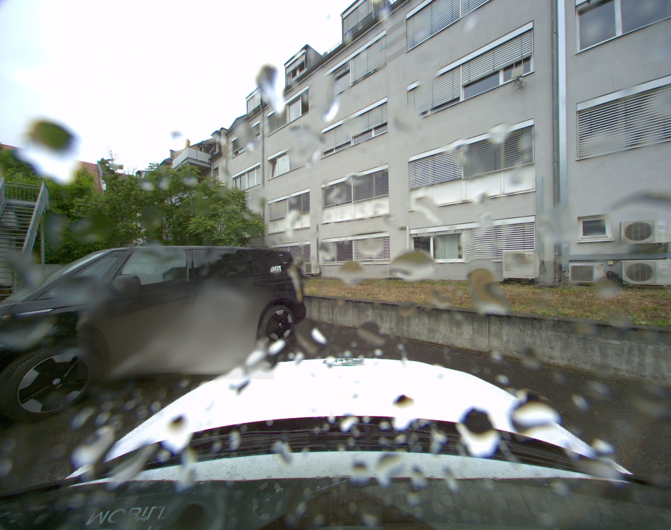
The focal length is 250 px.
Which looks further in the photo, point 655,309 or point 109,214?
point 109,214

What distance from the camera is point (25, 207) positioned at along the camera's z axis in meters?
12.2

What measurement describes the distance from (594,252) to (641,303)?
3735 millimetres

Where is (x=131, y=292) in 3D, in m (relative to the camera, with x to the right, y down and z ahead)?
(-2.72, 0.37, 3.27)

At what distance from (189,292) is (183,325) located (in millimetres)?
494

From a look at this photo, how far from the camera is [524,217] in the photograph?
8.18 metres

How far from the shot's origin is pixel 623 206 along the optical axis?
6.76 metres

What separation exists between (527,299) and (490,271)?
169 inches

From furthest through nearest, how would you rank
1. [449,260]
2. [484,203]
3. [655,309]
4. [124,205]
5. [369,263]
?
[124,205] > [369,263] > [449,260] > [484,203] > [655,309]

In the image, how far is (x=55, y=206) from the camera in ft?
46.7

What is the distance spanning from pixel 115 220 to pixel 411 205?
48.4ft

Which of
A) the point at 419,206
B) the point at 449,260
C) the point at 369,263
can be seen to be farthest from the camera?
the point at 369,263

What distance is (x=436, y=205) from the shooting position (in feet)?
33.4

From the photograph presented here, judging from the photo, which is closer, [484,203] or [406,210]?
[484,203]

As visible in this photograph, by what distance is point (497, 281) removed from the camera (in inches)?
341

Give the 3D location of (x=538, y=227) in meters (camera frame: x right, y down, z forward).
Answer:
(6.23, -1.12, 7.91)

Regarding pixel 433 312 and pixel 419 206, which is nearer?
pixel 433 312

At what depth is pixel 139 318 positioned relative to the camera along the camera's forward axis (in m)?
3.30

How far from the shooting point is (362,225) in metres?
12.3

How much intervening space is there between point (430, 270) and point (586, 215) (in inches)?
190

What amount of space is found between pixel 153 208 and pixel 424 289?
15385mm

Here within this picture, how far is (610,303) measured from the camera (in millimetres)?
4339

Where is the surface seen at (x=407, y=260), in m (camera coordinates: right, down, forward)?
(2.90, -0.12, 10.78)
